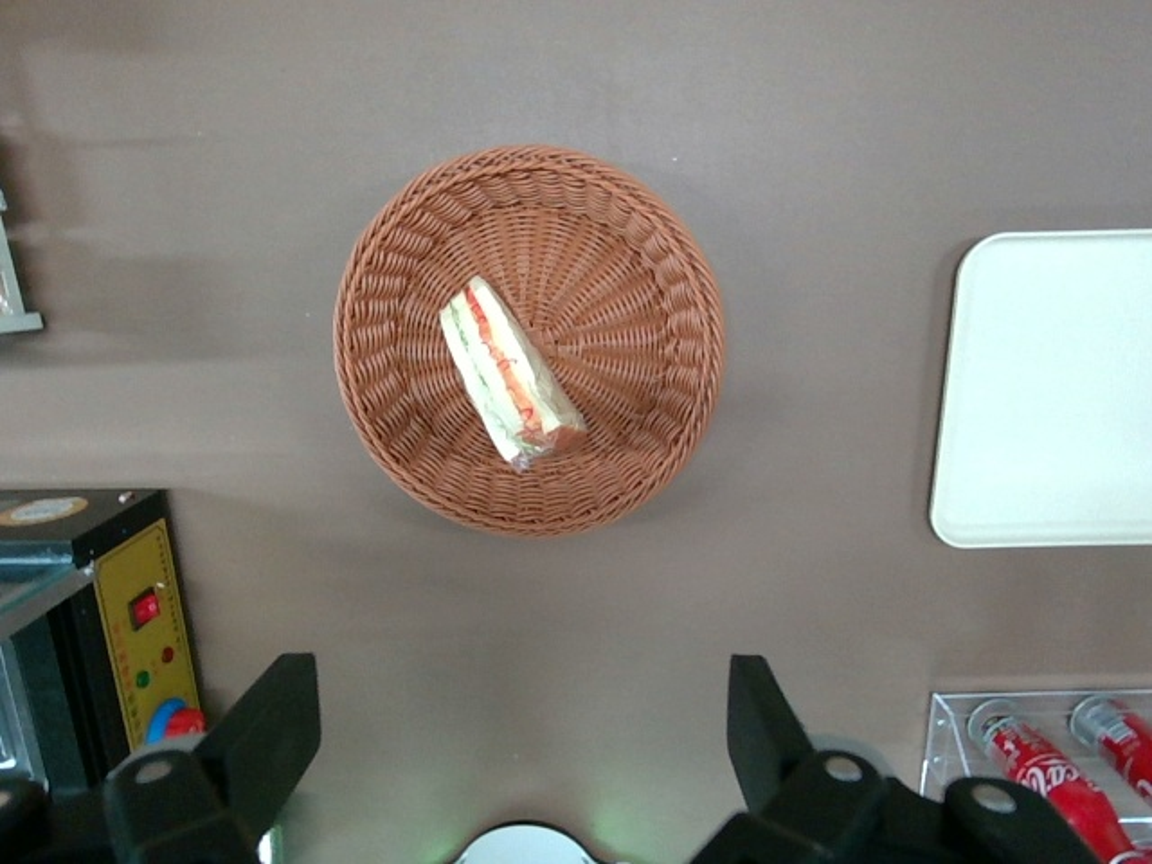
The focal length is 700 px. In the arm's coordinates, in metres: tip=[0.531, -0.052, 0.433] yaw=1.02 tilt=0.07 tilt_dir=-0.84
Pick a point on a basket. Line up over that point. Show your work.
Basket: pixel (594, 265)
Where the gripper would land: (571, 399)
Gap right in the image ≈ 0.019 m
Gap up in the image ≈ 0.096 m
Image right, in the arm's axes = (cos(yaw), sin(yaw)) = (cos(1.02), sin(1.02)) = (0.523, 0.852)
Image up, in the arm's axes = (-sin(yaw), cos(yaw)) = (-0.852, 0.523)
Move = gap right × image right + gap up × image up = 0.019 × (0.523, 0.852) + 0.096 × (-0.852, 0.523) = (-0.072, 0.066) m
Target = tip + move = (0.531, -0.052) + (-0.072, 0.066) = (0.459, 0.014) m
Length of the move = √((-0.072)² + 0.066²) = 0.098 m
Lined up before the move (within 0.02 m)? 0.098 ≥ 0.02, so no
